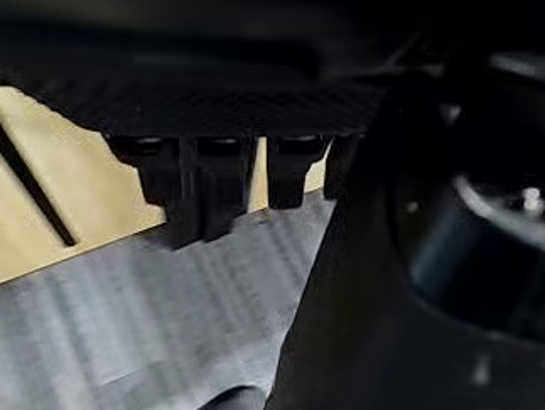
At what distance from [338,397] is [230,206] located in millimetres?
73

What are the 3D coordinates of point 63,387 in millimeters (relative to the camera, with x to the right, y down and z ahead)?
(-249, 217, 584)

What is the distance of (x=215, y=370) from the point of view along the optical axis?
0.609 meters

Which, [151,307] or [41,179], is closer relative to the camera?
[41,179]

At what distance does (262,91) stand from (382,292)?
27mm

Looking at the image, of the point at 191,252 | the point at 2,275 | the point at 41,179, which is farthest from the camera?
the point at 191,252

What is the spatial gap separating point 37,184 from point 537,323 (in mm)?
435

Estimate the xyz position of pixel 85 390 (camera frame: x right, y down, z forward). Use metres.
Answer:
(-0.224, 0.222, 0.585)

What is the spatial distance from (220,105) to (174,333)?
589mm

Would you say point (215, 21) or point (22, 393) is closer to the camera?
point (215, 21)

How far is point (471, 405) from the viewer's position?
0.060 metres

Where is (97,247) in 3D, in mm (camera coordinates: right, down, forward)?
(-206, 51, 599)

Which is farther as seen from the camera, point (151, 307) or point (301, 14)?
point (151, 307)

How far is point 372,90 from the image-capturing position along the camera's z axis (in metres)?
0.064

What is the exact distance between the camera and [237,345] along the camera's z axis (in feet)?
2.046

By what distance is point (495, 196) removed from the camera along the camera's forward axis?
0.056 m

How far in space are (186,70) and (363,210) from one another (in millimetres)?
26

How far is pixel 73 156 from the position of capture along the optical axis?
413 millimetres

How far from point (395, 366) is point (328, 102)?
0.113ft

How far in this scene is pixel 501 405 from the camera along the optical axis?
0.195 ft

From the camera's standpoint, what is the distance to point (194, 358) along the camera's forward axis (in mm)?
612

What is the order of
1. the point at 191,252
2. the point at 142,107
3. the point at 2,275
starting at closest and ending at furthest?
1. the point at 142,107
2. the point at 2,275
3. the point at 191,252

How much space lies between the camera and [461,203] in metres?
0.054
